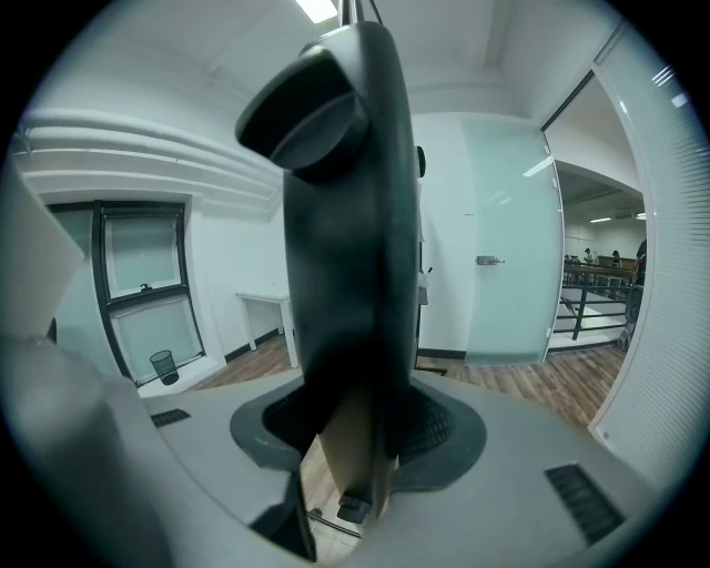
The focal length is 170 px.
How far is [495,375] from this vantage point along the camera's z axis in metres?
1.165

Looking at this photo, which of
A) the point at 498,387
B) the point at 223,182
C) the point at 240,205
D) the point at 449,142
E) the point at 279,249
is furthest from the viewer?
the point at 279,249

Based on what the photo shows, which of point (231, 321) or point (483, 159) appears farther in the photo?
point (231, 321)

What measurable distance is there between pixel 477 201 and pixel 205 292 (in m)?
2.682

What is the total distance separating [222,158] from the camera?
3.429 feet

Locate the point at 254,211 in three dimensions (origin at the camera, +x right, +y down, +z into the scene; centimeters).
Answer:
(-129.3, -92.8, 184.6)

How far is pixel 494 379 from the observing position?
1118 mm

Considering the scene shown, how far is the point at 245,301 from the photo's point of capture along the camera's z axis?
1.804 m

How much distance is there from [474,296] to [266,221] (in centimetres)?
257.5

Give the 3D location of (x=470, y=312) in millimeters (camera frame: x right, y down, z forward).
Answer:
(1066, 261, 1377)

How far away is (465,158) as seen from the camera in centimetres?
114.3

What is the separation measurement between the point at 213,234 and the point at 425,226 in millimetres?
2106

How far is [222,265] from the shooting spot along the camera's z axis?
1.525 metres

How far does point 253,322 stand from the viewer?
75.34 inches

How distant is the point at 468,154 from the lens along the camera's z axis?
3.689 ft

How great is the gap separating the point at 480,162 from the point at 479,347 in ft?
5.732

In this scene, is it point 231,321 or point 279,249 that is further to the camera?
point 279,249

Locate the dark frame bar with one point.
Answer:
[343,255]
